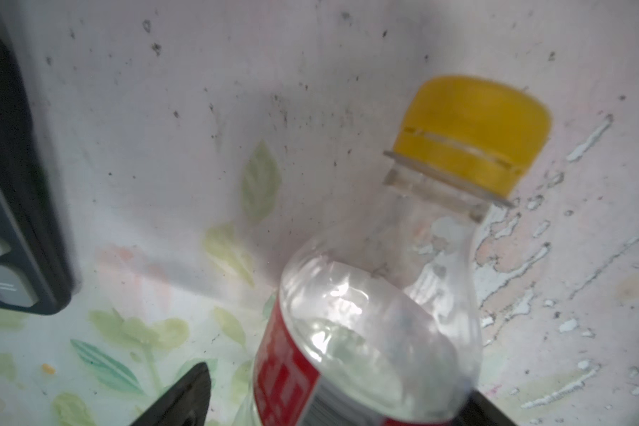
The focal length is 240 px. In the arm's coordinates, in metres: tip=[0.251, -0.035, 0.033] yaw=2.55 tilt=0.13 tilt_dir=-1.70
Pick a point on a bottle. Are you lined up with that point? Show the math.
Bottle: pixel (399, 263)
Going straight down, the gripper lands at: (319, 321)
Offset right in the image ~ 0.035 m
Offset up in the image ~ 0.033 m
Image right, in the arm's axes = (cos(yaw), sin(yaw)) = (cos(2.55), sin(2.55)) = (-0.830, 0.558)
Image up, in the arm's axes = (-sin(yaw), cos(yaw)) = (-0.558, -0.830)
Move = offset right * image right + offset up * image up = 0.035 * (-0.830, 0.558) + 0.033 * (-0.558, -0.830) = (-0.047, -0.008) m
Target = tip + move = (0.251, -0.035) + (-0.047, -0.008) = (0.204, -0.043) m
Distance to move = sqrt((-0.047)**2 + (-0.008)**2) = 0.048 m
Lined up (within 0.02 m)? 0.048 >= 0.02, so no
